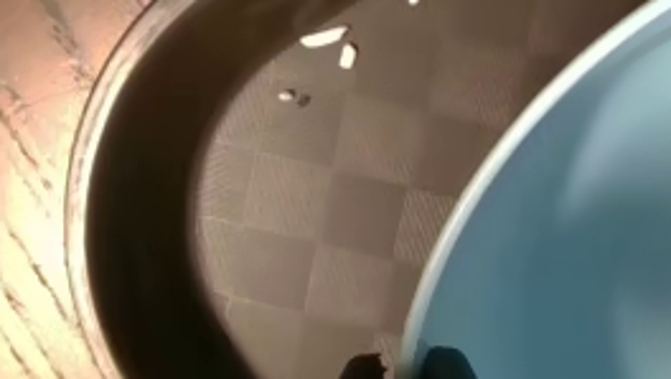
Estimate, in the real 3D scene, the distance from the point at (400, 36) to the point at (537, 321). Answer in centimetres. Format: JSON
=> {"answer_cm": 4.8}
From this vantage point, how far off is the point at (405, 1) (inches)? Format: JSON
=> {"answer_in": 4.8}
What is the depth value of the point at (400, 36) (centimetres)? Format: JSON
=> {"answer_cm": 12.5}
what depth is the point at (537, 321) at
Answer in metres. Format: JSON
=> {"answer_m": 0.124}
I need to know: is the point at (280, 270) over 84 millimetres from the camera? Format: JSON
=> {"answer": true}
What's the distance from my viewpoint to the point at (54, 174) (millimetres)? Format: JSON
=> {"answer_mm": 141}
